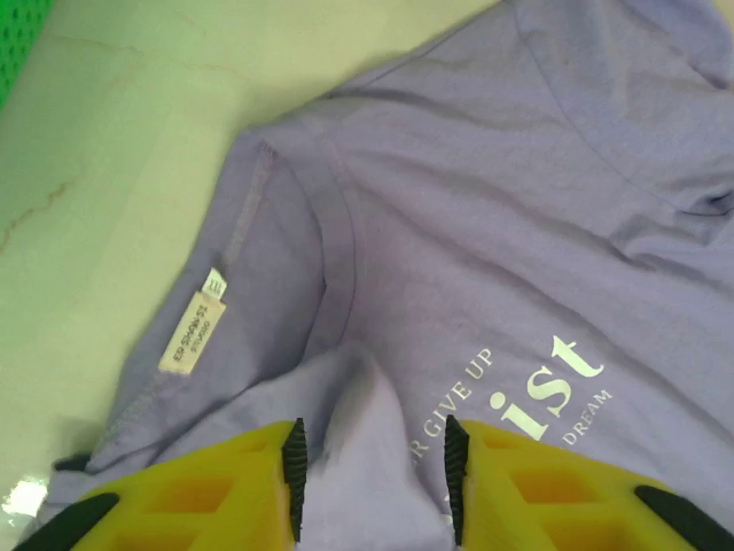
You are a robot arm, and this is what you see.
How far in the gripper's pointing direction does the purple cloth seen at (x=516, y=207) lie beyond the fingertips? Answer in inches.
7.1
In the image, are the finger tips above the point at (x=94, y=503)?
yes
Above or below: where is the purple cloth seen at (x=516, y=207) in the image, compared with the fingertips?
above
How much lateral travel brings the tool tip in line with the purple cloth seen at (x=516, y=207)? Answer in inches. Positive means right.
+3.3
